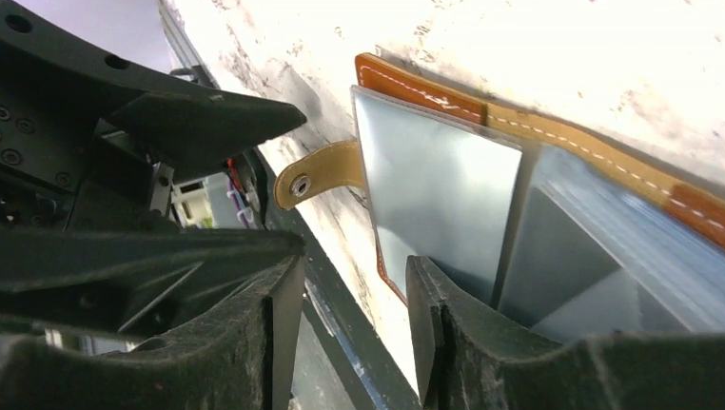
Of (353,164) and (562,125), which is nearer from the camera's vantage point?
(562,125)

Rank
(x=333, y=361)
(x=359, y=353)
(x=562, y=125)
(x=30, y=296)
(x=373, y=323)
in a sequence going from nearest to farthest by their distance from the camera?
(x=562, y=125)
(x=30, y=296)
(x=373, y=323)
(x=359, y=353)
(x=333, y=361)

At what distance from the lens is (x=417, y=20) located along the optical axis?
11.8 cm

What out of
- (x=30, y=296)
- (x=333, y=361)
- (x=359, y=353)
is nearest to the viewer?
(x=30, y=296)

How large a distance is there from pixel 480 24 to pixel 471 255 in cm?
6.1

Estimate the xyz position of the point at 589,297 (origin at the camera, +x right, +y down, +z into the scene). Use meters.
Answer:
(0.048, 0.020, 0.085)

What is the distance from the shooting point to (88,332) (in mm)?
153

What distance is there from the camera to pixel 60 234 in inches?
5.35

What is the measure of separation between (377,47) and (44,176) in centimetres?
13.5

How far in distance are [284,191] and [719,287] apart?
0.135 metres

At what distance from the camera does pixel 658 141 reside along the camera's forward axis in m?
0.071

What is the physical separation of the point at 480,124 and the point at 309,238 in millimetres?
208

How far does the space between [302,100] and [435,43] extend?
0.116 meters

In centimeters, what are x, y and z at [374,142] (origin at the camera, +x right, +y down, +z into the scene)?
(0.4, -2.1, 13.9)

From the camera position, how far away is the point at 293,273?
0.125 m

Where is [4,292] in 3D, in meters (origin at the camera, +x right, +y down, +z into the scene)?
(-0.114, 0.028, 0.133)

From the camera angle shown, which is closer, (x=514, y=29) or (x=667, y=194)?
(x=667, y=194)

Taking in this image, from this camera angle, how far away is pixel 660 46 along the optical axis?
0.067 meters

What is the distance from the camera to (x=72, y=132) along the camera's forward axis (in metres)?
0.176

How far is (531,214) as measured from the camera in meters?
0.094

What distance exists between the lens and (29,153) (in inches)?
6.26

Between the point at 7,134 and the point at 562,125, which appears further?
the point at 7,134
